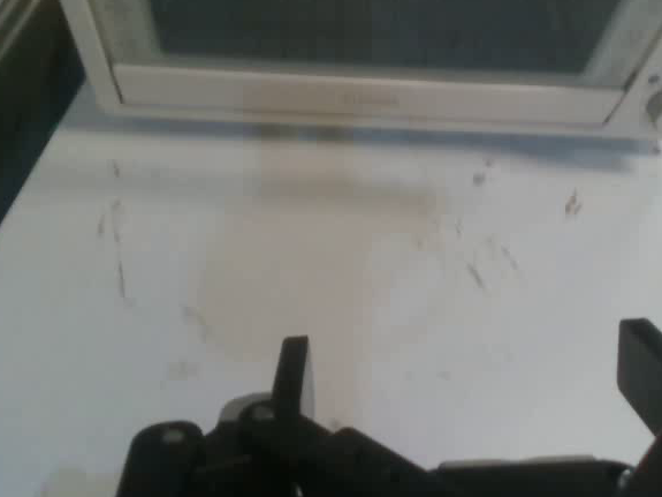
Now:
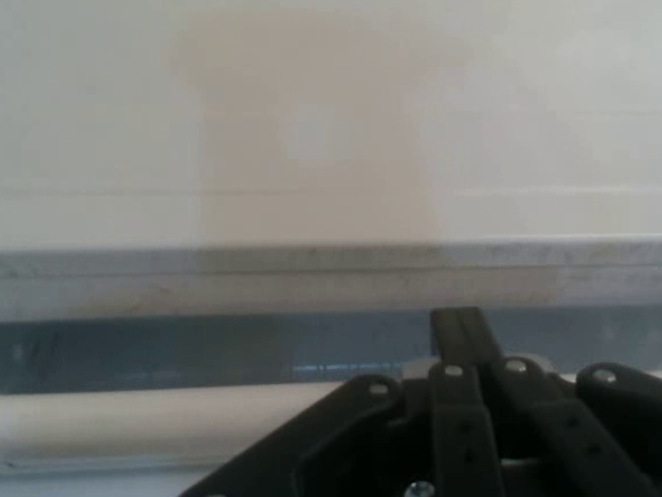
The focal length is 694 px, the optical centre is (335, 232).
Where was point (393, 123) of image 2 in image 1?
out of view
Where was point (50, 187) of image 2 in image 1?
out of view
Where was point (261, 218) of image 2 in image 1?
out of view
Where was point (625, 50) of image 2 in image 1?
out of view
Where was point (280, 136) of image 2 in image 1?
out of view
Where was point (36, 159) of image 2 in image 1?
out of view
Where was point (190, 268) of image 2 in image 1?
out of view
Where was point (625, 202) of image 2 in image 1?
out of view
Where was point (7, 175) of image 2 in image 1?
out of view
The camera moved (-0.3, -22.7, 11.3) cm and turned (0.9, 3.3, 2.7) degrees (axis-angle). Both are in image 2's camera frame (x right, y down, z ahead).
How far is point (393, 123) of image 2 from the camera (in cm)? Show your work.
In image 1: out of view, so can't triangulate
Depth by eye ≈ 23.7 cm
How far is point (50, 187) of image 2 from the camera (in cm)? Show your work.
In image 1: out of view, so can't triangulate
Depth by eye ≈ 21.5 cm
